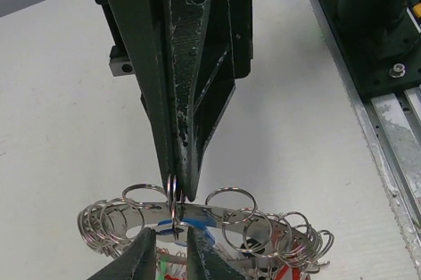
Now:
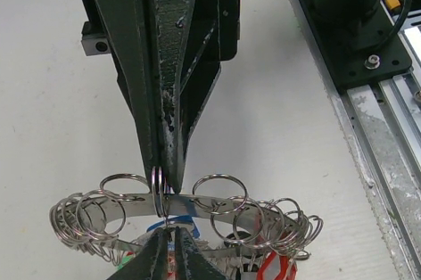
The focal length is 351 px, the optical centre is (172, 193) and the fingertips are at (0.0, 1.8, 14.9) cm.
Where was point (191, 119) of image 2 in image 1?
[206, 133]
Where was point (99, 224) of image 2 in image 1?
[121, 229]
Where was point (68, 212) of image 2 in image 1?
[93, 218]
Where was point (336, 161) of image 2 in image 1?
[359, 170]
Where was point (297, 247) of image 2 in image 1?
[308, 260]
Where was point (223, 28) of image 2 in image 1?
[236, 50]
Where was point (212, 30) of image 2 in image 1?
[226, 53]
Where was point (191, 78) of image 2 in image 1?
[205, 98]
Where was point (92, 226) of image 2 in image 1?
[114, 231]
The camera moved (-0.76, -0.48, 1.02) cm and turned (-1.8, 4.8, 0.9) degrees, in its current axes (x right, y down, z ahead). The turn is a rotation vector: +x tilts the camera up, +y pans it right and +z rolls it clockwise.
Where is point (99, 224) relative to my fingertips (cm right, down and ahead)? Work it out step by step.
Same point in image 1: (121, 229)
Lens distortion: small
With the camera's turn undone = (121, 229) rotated by (1.8, -4.8, -0.9) degrees = (91, 219)
Disparity in x = 91 − 99 = -8 px, too small to triangulate
Depth by eye ≈ 17.4 cm
Right of the camera = (x − centre x) × depth / focal length = (99 − 172) × 17.4 / 351 = -3.6 cm
Down from the camera = (y − centre y) × depth / focal length = (224 − 193) × 17.4 / 351 = 1.5 cm
Offset = (right, down, depth) − fingertips = (-3.6, 1.5, 17.4) − (0.0, 1.8, 14.9) = (-3.6, -0.3, 2.5) cm
Would closing now pinch that exact spot? no
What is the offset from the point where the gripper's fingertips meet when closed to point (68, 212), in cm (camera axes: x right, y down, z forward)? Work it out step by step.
Same point in image 1: (93, 218)
Lens distortion: small
With the camera's turn undone = (93, 218) rotated by (1.8, -4.8, -0.9) degrees = (62, 209)
Disparity in x = 62 − 68 = -6 px, too small to triangulate
Depth by eye ≈ 17.0 cm
Right of the camera = (x − centre x) × depth / focal length = (68 − 172) × 17.0 / 351 = -5.0 cm
Down from the camera = (y − centre y) × depth / focal length = (212 − 193) × 17.0 / 351 = 0.9 cm
Offset = (right, down, depth) − fingertips = (-5.0, 0.9, 17.0) − (0.0, 1.8, 14.9) = (-5.0, -0.9, 2.1) cm
Would closing now pinch that exact spot? no
